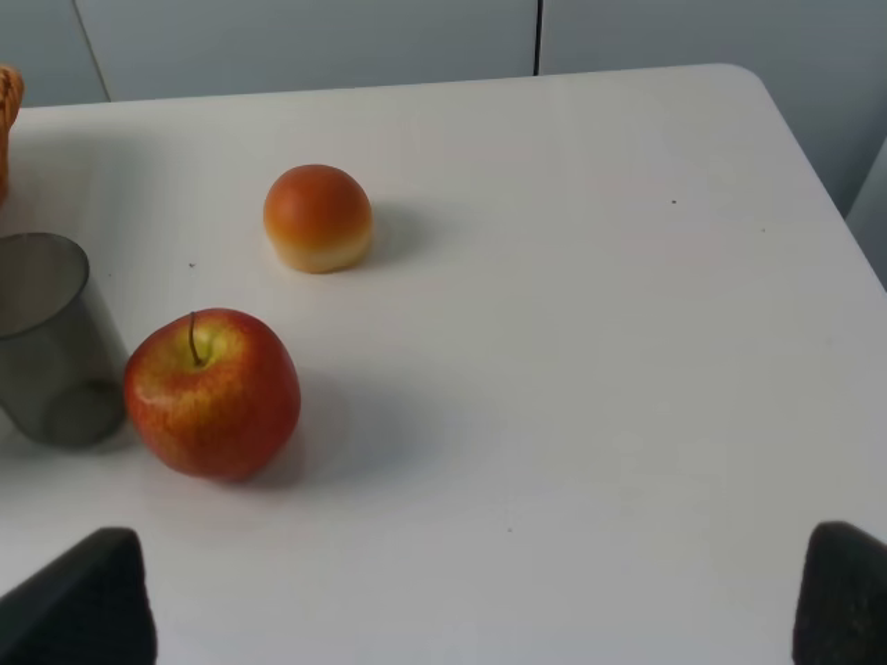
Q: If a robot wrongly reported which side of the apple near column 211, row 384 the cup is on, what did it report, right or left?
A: right
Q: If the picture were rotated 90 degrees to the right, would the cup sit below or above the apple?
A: above
